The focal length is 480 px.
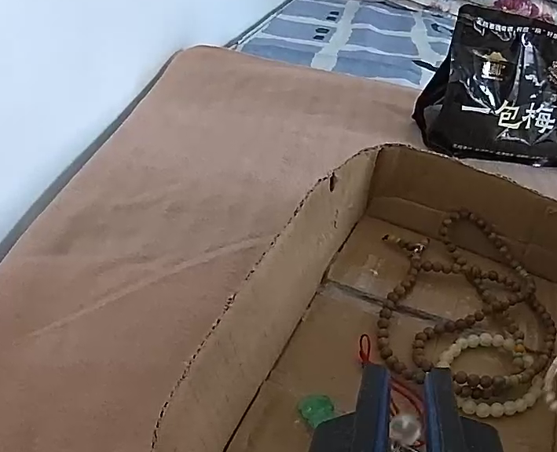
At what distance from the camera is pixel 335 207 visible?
0.295 meters

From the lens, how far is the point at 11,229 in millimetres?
329

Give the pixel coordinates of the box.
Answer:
[254, 305]

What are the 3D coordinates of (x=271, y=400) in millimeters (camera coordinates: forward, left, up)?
(227, 6, -84)

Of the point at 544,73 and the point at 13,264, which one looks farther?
the point at 544,73

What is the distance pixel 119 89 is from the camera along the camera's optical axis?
17.79 inches

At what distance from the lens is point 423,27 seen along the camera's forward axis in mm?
897

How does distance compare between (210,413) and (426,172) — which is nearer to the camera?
(210,413)

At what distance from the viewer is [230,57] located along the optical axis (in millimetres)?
558

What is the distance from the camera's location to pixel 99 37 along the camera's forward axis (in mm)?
389

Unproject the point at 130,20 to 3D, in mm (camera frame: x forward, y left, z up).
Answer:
(432, 155, 199)

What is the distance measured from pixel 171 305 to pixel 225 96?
28.6cm

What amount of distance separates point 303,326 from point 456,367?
0.290 feet

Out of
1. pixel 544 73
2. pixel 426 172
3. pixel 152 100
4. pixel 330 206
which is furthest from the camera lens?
pixel 152 100

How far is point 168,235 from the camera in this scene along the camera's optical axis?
324mm

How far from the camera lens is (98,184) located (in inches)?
14.29

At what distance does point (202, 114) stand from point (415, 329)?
0.302 m

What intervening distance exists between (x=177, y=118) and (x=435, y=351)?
1.060ft
